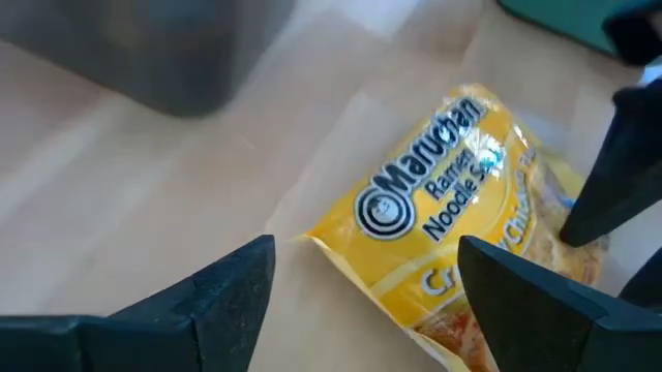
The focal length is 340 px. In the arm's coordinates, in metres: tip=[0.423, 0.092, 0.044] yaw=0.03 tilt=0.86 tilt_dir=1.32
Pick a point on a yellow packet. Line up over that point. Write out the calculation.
Yellow packet: at (454, 216)
Going straight down, the gripper lands at: (345, 262)
Gap right in the picture ≈ 0.046 m
Gap up in the picture ≈ 0.021 m
Picture right, in the arm's axes = (cos(yaw), sin(yaw)) = (cos(0.03), sin(0.03)) = (1.000, 0.030)
Picture up, in the arm's axes = (-sin(yaw), cos(yaw)) = (-0.030, 1.000)
Move = gap right · picture right + gap up · picture up = 0.046 · (1.000, 0.030) + 0.021 · (-0.030, 1.000) = (0.045, 0.022) m
New position = tip + move = (0.423, 0.092) + (0.045, 0.022) = (0.468, 0.114) m
Distance to move = √(0.045² + 0.022²) = 0.050 m
Lined up already (within 0.02 m)? 0.050 ≥ 0.02, so no
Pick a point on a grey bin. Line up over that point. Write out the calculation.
Grey bin: at (155, 47)
Going straight down, the gripper lands at: (345, 262)
Gap right in the picture ≈ -0.078 m
Gap up in the picture ≈ 0.068 m
Picture right, in the arm's axes = (cos(yaw), sin(yaw)) = (cos(0.03), sin(0.03)) = (1.000, 0.030)
Picture up, in the arm's axes = (-sin(yaw), cos(yaw)) = (-0.030, 1.000)
Move = gap right · picture right + gap up · picture up = -0.078 · (1.000, 0.030) + 0.068 · (-0.030, 1.000) = (-0.080, 0.066) m
New position = tip + move = (0.423, 0.092) + (-0.080, 0.066) = (0.343, 0.158) m
Distance to move = √((-0.080)² + 0.066²) = 0.104 m
Lined up already (within 0.02 m)? 0.104 ≥ 0.02, so no
